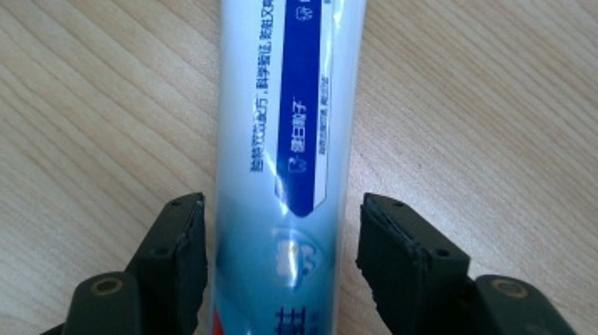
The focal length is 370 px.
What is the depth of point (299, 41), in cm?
10.5
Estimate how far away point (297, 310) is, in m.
0.09
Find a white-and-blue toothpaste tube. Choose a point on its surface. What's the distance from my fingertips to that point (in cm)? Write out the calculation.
Where the fingertips would meet: pixel (281, 221), depth ≈ 11.2 cm
White-and-blue toothpaste tube: pixel (290, 41), depth ≈ 10.5 cm
Forward = object depth - fingertip depth = 10.5 - 11.2 = -0.7 cm
Right of the fingertips ≈ 0.2 cm
Down from the fingertips ≈ -5.3 cm
Distance = √(forward² + right² + down²) = √((-0.7)² + 0.2² + (-5.3)²) = 5.3 cm
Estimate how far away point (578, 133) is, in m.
0.13
